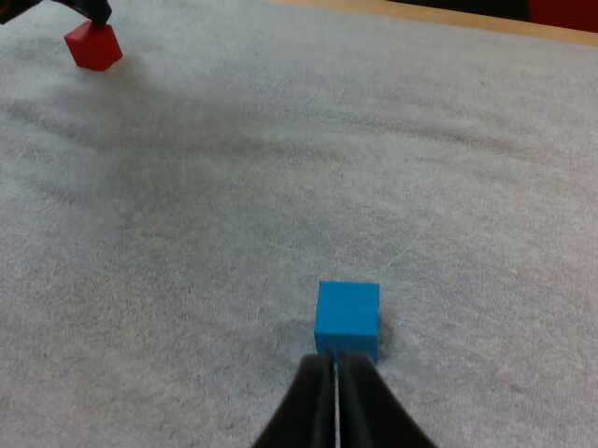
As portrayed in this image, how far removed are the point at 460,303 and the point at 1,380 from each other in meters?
0.315

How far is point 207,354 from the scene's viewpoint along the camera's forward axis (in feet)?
1.261

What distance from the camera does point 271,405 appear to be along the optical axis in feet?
1.169

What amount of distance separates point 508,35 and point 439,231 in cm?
29.1

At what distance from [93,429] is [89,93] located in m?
0.380

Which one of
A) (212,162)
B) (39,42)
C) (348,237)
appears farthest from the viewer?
(39,42)

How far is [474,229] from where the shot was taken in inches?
17.17

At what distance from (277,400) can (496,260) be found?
18.7 cm

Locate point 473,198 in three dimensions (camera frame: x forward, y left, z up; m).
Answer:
(0.457, -0.134, 0.028)

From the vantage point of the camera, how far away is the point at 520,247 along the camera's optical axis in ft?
1.380

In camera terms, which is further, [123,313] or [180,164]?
[180,164]

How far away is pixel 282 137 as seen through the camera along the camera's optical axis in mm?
530

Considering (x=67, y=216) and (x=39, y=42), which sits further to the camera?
(x=39, y=42)

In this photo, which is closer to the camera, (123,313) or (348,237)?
(123,313)

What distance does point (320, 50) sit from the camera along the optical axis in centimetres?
62.3

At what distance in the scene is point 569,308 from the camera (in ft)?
1.259

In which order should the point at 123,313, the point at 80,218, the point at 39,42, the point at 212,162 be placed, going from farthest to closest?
the point at 39,42 > the point at 212,162 > the point at 80,218 > the point at 123,313

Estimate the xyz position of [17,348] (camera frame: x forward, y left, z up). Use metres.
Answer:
(0.401, 0.202, -0.081)

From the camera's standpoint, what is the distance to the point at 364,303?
0.365 m

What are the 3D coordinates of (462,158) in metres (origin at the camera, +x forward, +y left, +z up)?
(0.490, -0.135, 0.064)

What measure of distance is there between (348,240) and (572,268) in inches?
6.29

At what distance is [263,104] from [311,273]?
22.1 centimetres

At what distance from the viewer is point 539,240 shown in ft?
1.390
